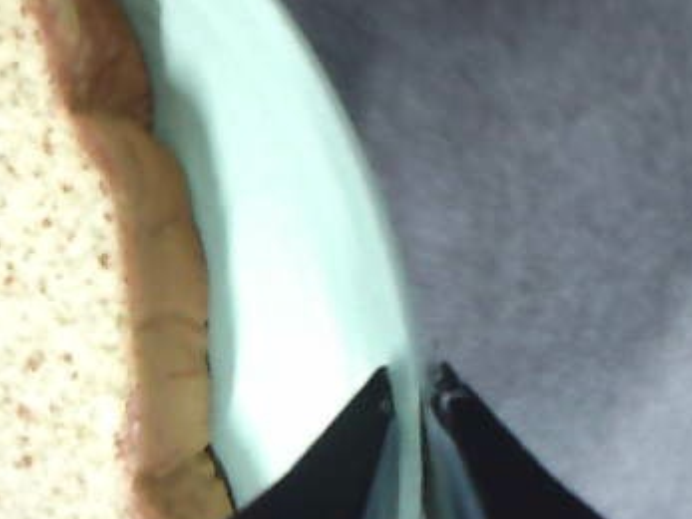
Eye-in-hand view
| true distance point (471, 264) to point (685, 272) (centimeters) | 4.4 |
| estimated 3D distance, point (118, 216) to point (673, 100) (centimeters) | 10.5 |
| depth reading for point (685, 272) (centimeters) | 17.5 |
